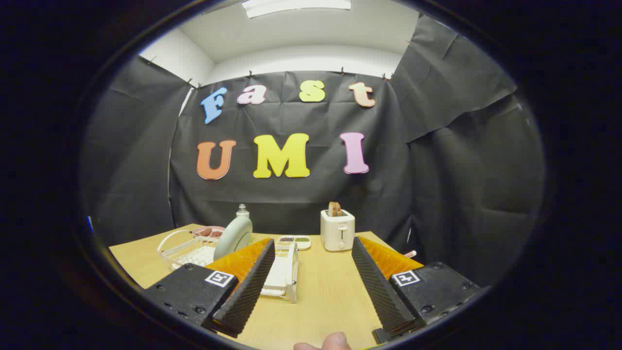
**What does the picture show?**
A fisheye view past two gripper jaws shows a wooden table with a toaster and a white rack, in front of a black curtain with colourful letters spelling "Fast UMI".

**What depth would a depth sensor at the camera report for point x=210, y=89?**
90.9 cm

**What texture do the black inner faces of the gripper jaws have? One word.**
Ridged

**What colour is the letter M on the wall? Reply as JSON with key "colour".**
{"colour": "yellow"}

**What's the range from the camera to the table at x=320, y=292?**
28.7 cm

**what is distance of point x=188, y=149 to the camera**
84.3 cm

